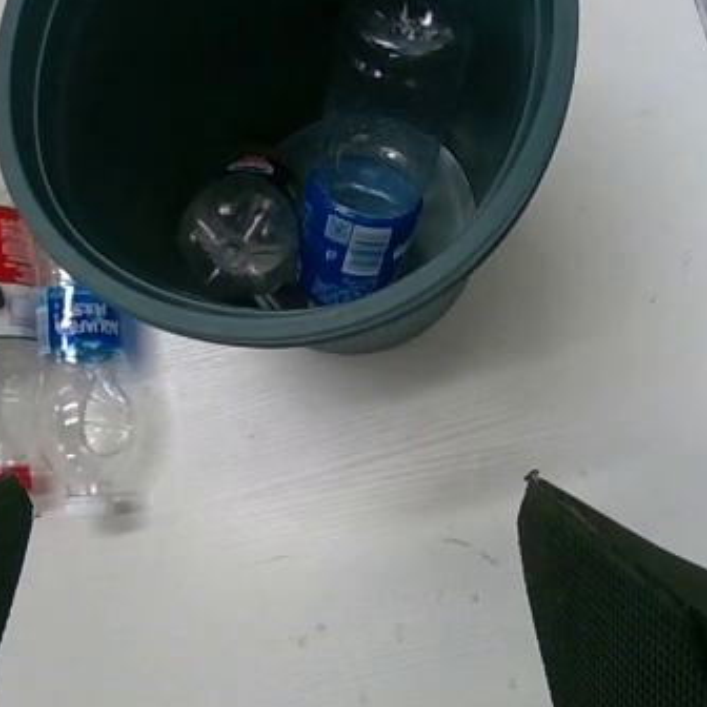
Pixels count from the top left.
how far left or right do the fingers have to go to be in line with the bottle seen at (400, 66)
Give it in centimeters. No need to be exact. Write numbers in words. -> Five centimetres to the right
Depth reading at the bottle seen at (400, 66) (centimeters)? No need to be exact. Write numbers in words. -> Thirty-nine centimetres
